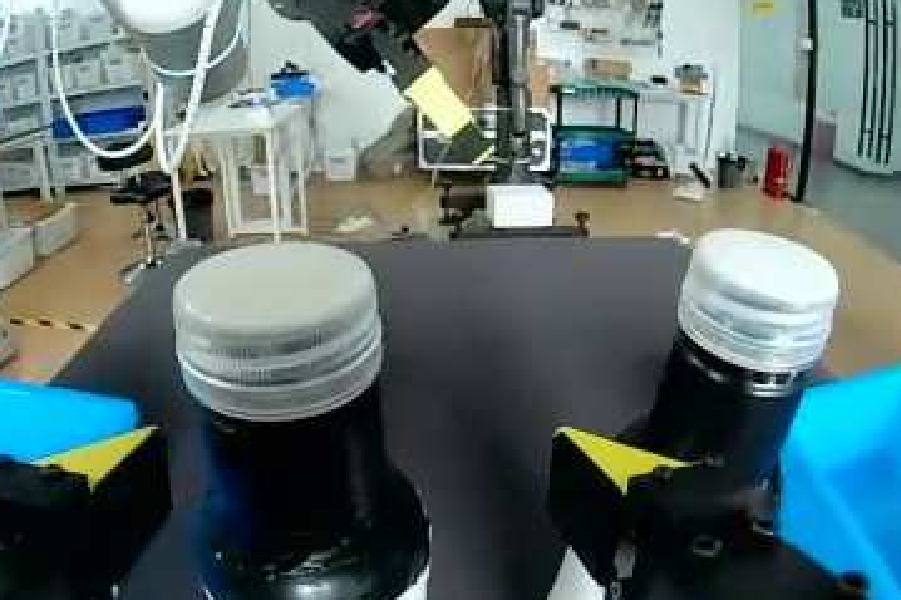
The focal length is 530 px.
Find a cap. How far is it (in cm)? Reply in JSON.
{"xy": [279, 332], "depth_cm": 8.4}
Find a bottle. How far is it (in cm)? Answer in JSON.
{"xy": [314, 525], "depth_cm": 9.8}
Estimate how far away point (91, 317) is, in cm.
201.5
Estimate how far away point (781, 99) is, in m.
3.450
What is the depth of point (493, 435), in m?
0.335
